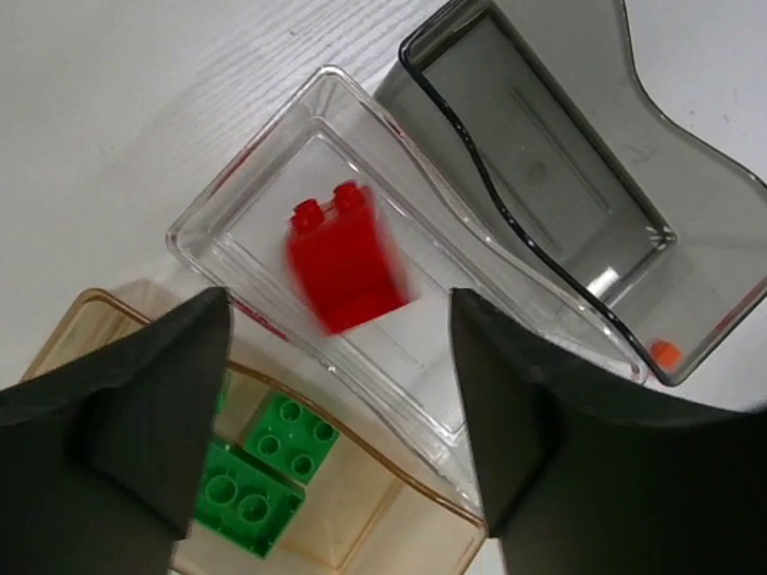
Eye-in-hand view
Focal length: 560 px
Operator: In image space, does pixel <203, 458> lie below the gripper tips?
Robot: Yes.
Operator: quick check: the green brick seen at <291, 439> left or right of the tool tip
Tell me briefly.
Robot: Left, that's it.
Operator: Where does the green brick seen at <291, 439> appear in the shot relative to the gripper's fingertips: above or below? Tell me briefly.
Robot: The green brick seen at <291, 439> appears below the gripper's fingertips in the shot.
